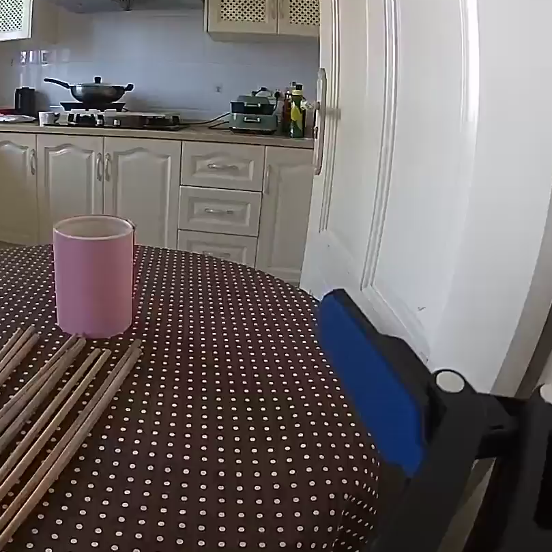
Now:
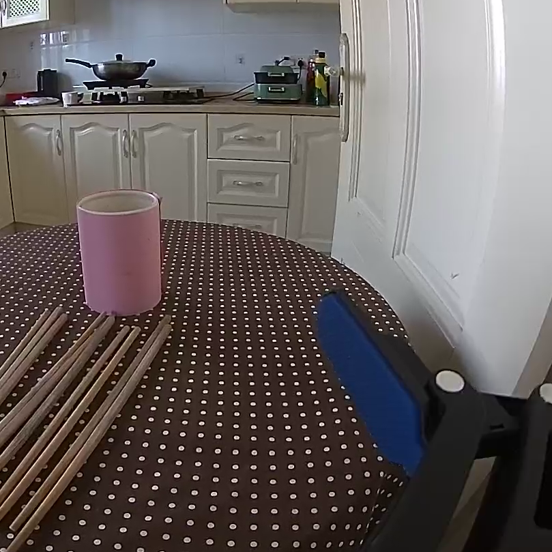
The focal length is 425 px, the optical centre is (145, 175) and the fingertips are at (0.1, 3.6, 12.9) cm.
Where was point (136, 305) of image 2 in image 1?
[108, 328]
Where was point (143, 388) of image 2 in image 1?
[113, 409]
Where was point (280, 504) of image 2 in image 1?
[248, 522]
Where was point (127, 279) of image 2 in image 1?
[100, 302]
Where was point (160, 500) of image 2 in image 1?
[131, 517]
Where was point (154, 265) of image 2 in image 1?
[126, 290]
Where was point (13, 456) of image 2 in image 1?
out of view
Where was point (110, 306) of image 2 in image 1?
[82, 328]
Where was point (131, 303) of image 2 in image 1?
[103, 326]
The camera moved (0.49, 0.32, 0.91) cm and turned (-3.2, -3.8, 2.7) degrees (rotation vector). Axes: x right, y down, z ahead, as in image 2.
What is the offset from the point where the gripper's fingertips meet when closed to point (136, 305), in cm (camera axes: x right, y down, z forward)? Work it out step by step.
Match in image 1: (108, 328)
Lens distortion: small
Corrected for the turn = (108, 328) rotated by (3.2, 3.8, -2.7) degrees = (143, 302)
Shift in x = 143 - 136 = 7 px, too small to triangulate
Depth by eye ~ 38.4 cm
Right of the camera ~ -0.9 cm
Down from the camera ~ 12.1 cm
From the fingertips = (right, down, depth) - fingertips = (-0.9, 12.1, 38.4) - (0.1, 3.6, 12.9) = (-1.0, 8.5, 25.5) cm
Between the fingers? no
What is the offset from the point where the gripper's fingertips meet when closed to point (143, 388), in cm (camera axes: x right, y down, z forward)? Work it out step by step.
Match in image 1: (113, 409)
Lens distortion: too large to triangulate
Depth by eye ~ 28.5 cm
Right of the camera ~ -0.2 cm
Down from the camera ~ 15.7 cm
From the fingertips = (right, down, depth) - fingertips = (-0.2, 15.7, 28.5) - (0.1, 3.6, 12.9) = (-0.3, 12.1, 15.6) cm
Between the fingers? no
